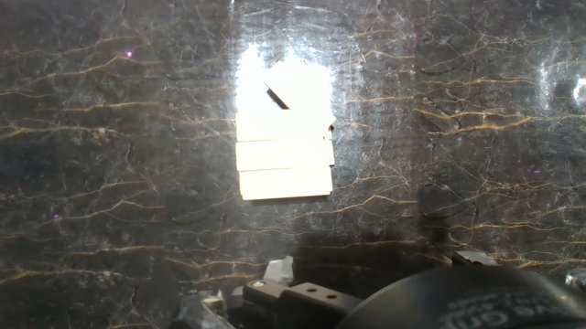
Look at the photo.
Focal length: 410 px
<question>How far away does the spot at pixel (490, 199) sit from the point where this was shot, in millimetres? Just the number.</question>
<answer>423</answer>
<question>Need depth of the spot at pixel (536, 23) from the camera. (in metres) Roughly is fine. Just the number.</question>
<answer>0.42</answer>
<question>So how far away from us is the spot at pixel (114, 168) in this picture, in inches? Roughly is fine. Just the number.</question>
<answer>17</answer>
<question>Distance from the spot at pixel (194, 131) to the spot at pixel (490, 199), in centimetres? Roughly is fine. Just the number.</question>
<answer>31</answer>
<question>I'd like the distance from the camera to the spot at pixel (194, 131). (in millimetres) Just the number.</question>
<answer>424</answer>
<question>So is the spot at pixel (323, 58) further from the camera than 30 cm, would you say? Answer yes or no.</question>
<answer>Yes.</answer>
